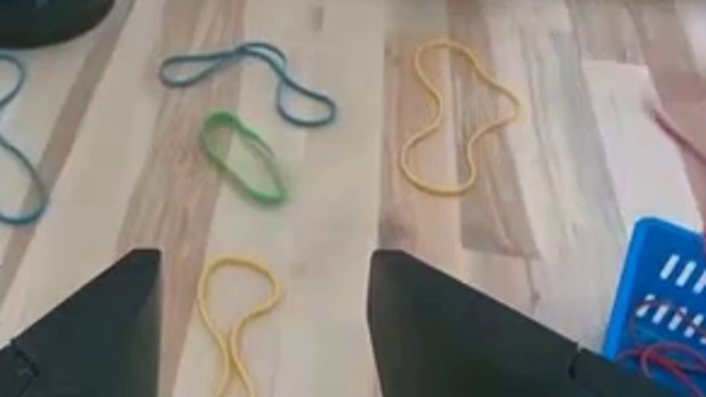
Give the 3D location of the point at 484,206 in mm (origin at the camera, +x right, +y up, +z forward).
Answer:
(69, -4, 456)

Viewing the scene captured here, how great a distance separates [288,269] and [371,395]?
7.5 centimetres

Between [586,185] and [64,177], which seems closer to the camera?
[64,177]

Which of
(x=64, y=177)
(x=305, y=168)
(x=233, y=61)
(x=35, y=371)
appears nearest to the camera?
(x=35, y=371)

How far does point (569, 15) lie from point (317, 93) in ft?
0.696

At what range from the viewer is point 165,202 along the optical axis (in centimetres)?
41.8

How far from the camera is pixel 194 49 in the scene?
512mm

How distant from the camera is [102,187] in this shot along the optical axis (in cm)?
41.9

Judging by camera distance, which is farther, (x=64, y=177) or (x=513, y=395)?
(x=64, y=177)

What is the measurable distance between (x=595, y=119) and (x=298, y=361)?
26.2 centimetres

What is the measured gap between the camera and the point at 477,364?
0.261 feet

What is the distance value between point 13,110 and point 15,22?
68mm

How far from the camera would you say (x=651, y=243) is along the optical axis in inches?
15.23

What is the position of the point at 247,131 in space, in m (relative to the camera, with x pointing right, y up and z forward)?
(-0.063, 0.039, 0.465)

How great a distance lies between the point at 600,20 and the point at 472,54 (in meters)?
0.112

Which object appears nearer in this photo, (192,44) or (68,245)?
(68,245)

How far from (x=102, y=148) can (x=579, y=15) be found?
0.360 metres

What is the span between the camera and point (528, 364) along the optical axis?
0.077 m

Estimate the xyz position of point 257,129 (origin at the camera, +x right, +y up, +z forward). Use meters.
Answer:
(-0.058, 0.041, 0.468)

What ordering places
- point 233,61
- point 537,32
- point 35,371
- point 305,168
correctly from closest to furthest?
1. point 35,371
2. point 305,168
3. point 233,61
4. point 537,32

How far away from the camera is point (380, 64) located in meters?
0.530

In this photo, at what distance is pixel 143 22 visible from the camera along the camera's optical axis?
523mm

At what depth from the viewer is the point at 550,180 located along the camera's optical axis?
478mm
